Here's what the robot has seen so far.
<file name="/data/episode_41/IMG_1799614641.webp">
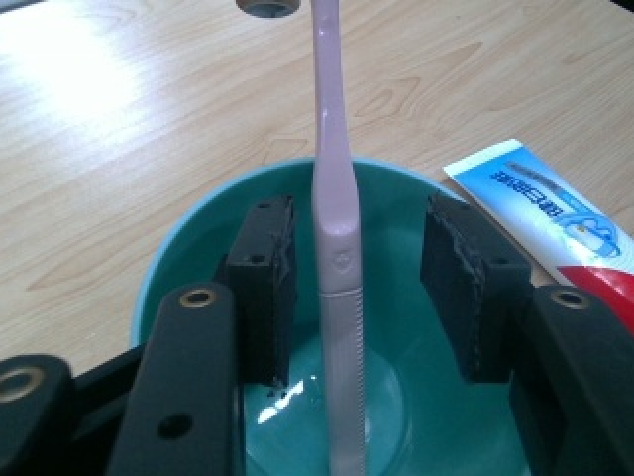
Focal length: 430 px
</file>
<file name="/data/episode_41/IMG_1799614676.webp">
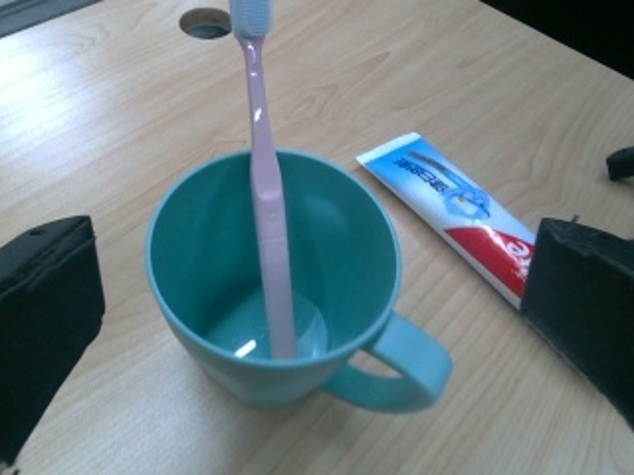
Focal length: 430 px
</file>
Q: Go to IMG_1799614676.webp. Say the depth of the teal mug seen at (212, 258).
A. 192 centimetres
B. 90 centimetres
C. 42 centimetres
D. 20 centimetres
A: D
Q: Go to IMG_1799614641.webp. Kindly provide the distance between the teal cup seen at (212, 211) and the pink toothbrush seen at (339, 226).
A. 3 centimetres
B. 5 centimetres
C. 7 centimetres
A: A
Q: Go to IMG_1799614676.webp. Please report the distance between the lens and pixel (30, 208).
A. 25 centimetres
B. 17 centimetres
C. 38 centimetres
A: A
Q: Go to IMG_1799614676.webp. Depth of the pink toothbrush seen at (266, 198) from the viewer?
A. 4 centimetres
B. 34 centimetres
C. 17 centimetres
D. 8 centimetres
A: C
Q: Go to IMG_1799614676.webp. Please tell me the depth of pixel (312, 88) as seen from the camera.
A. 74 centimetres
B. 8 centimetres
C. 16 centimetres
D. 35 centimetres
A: D
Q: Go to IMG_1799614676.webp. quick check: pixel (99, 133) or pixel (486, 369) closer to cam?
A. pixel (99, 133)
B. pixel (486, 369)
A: B
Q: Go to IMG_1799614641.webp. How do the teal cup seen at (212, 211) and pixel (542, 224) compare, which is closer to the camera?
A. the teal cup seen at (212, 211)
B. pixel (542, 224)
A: A
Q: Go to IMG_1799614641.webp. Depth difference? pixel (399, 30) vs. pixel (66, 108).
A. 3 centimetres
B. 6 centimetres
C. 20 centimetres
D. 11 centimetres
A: B
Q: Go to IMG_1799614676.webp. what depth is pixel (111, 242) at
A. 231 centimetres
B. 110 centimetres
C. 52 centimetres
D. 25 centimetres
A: D
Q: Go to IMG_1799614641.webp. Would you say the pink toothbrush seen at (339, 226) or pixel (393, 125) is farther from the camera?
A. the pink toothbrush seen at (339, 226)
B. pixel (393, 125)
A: B
